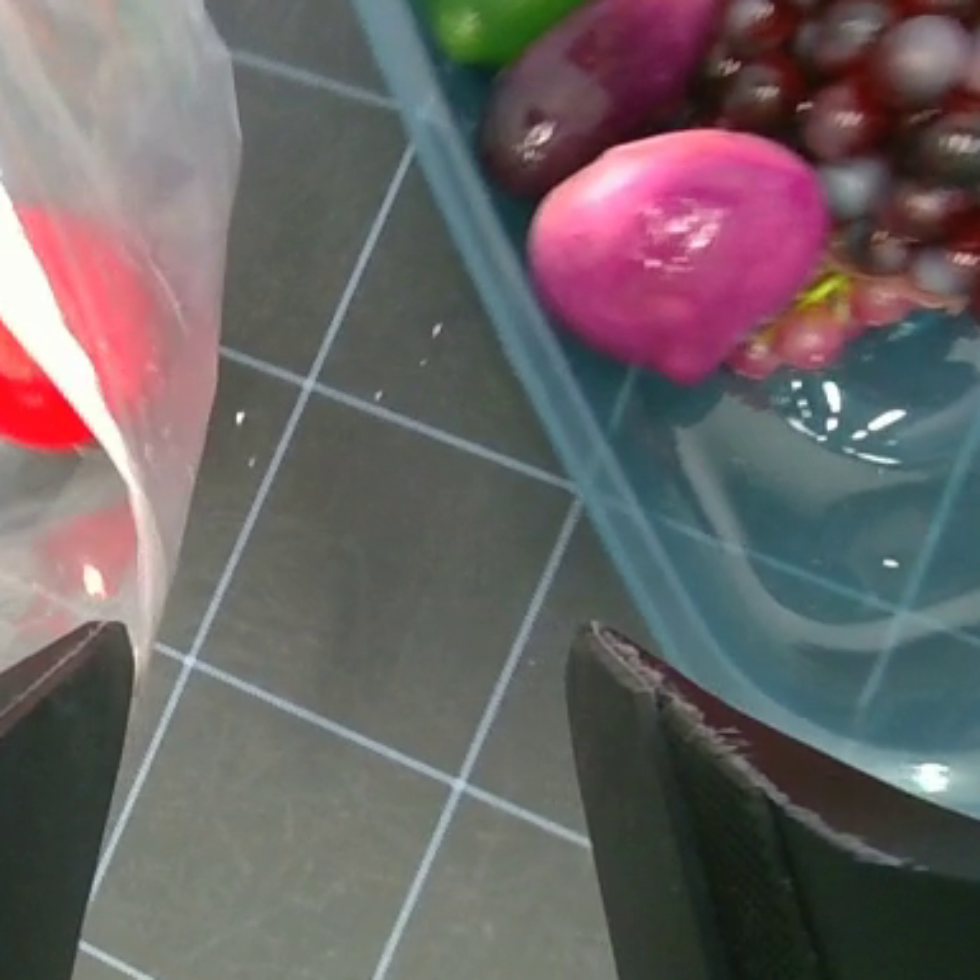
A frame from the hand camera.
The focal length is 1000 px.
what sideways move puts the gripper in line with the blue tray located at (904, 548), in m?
0.178 to the right
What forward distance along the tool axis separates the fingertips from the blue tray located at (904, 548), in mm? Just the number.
121
